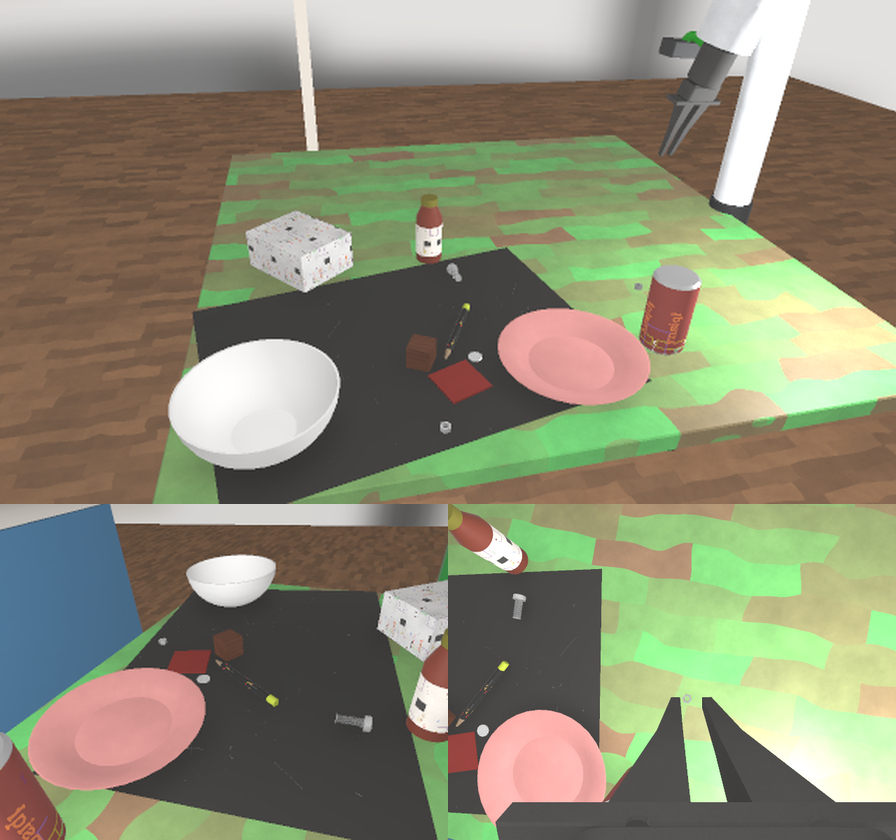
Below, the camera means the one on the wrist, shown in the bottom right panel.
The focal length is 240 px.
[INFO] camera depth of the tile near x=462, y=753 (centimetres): 41.4
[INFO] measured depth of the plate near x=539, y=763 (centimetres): 39.9
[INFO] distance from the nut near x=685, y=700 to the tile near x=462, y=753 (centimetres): 39.3
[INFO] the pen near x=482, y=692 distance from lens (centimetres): 40.7
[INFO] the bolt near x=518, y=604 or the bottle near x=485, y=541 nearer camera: bottle
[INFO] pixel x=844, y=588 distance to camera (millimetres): 367
